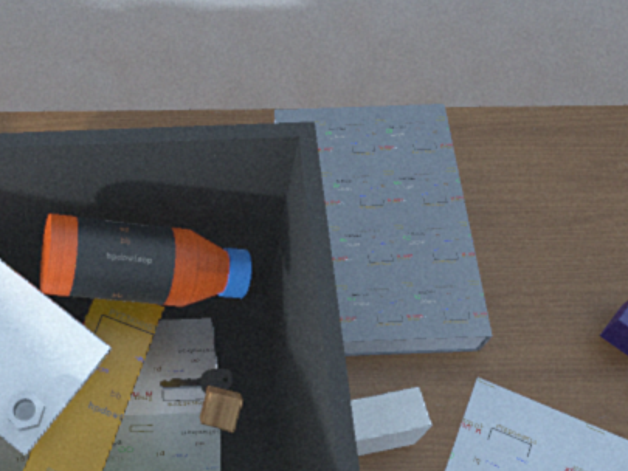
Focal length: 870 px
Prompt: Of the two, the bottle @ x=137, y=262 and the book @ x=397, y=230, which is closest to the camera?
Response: The bottle.

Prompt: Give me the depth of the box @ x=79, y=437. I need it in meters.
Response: Depth: 0.499 m.

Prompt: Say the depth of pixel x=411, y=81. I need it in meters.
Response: 1.188 m.

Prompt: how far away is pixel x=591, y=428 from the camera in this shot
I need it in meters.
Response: I'd say 0.679 m.

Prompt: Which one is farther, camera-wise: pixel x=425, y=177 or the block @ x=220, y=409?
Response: I think pixel x=425, y=177.

